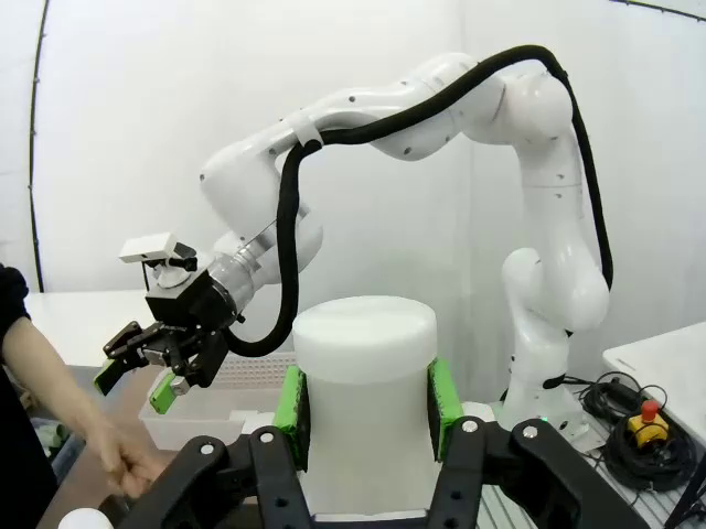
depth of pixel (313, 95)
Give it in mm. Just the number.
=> 1267
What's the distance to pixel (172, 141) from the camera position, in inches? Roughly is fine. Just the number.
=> 51
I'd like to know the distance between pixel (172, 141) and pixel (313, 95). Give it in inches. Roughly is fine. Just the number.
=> 21
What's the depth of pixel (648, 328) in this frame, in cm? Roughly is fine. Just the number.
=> 163
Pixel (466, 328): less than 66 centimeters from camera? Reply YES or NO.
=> NO.
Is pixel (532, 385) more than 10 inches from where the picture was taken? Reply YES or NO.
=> YES.
